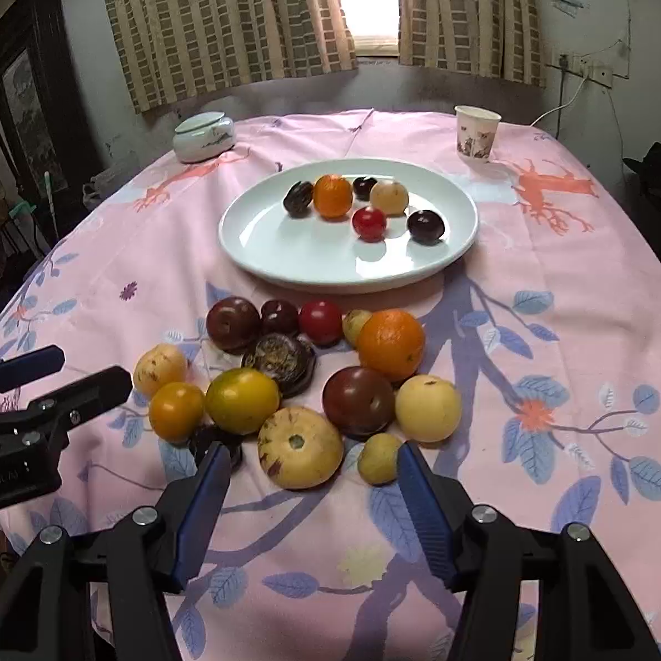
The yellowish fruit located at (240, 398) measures 36 millimeters across.
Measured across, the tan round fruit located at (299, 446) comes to 45 millimeters.
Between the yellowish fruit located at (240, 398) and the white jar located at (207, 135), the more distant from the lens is the white jar.
